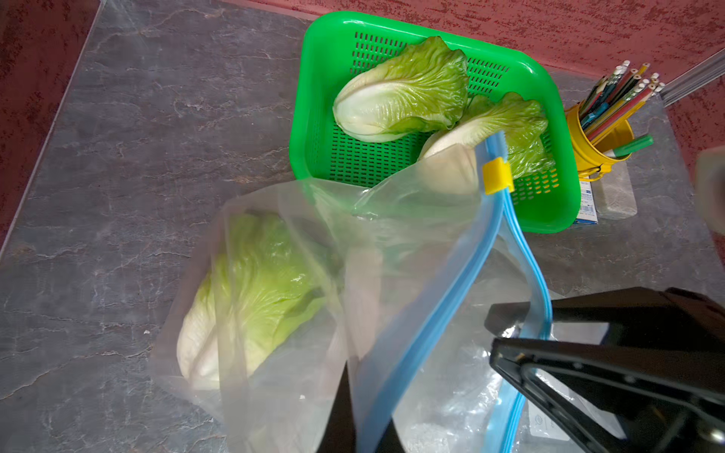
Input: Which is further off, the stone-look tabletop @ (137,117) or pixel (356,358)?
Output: the stone-look tabletop @ (137,117)
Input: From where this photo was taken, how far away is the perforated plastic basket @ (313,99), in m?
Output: around 0.316 meters
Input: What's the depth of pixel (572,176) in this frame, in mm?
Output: around 341 millimeters
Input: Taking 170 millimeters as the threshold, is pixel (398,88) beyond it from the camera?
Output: yes
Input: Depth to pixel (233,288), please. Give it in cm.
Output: around 23.3 centimeters
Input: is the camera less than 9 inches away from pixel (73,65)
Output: no
